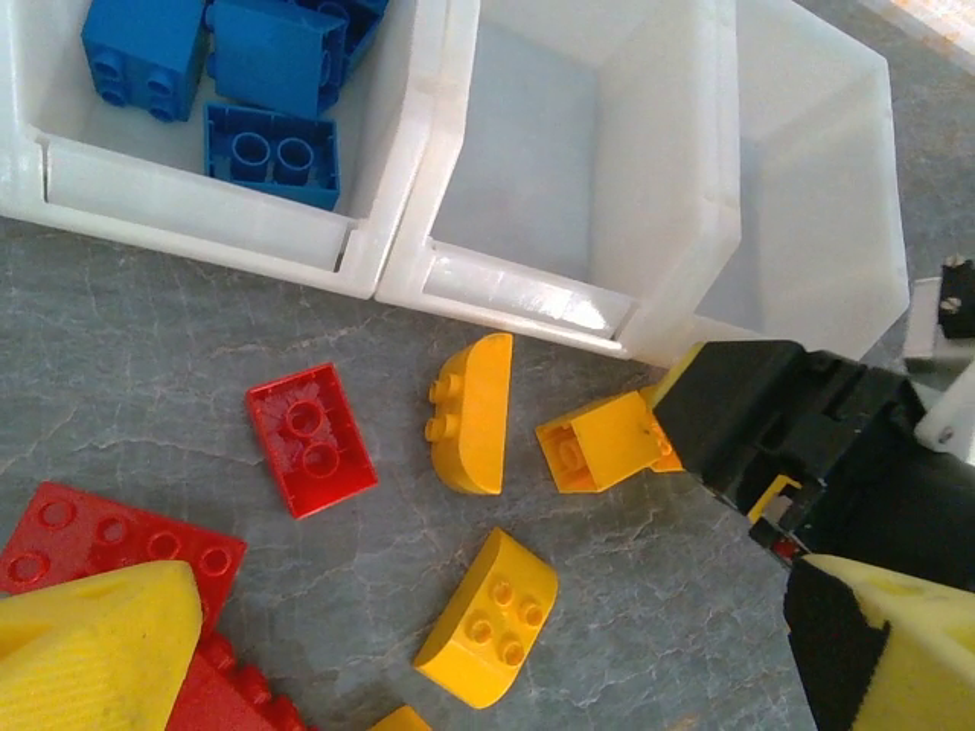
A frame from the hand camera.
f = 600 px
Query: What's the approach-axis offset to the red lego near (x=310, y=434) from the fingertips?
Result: 11.0 cm more.
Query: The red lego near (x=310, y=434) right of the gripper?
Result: no
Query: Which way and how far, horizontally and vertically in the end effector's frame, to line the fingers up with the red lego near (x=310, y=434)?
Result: The sideways and vertical offset from the gripper's axis to the red lego near (x=310, y=434) is 6.3 cm left and 4.2 cm down.
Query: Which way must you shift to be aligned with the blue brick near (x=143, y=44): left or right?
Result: It's left for the blue brick near (x=143, y=44).
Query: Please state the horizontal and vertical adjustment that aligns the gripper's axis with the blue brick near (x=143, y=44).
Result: It's 11.8 cm left and 8.3 cm up in the gripper's frame.
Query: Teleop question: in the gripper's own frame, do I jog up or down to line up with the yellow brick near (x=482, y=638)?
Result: The gripper should go down.
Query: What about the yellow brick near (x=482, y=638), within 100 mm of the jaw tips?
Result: no
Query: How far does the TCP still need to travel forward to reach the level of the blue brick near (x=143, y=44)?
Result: About 15.8 cm along the axis.
